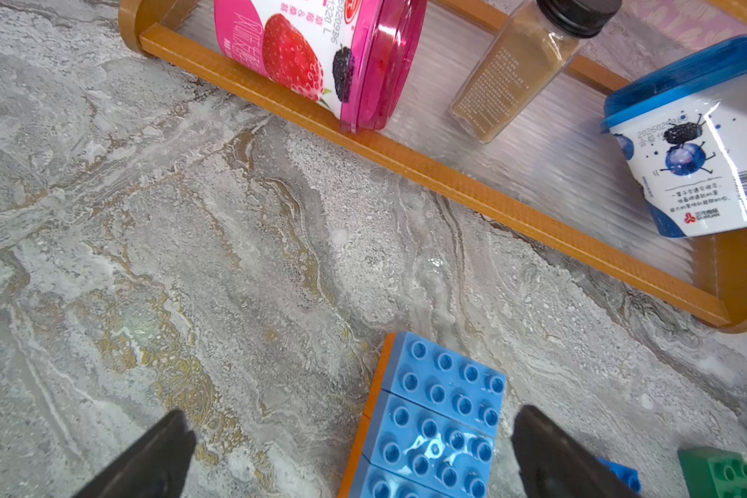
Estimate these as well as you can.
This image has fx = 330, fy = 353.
Q1. To swap the spice bottle located at column 573, row 2 and the blue block located at column 431, row 376, which way should someone at the camera slide the spice bottle located at column 573, row 2, right or left? Format: JSON
A1. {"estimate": "left"}

Q2. Suppose the picture is shown in a mirror. Does the spice bottle located at column 573, row 2 then appear on the right? Format: JSON
A2. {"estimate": "no"}

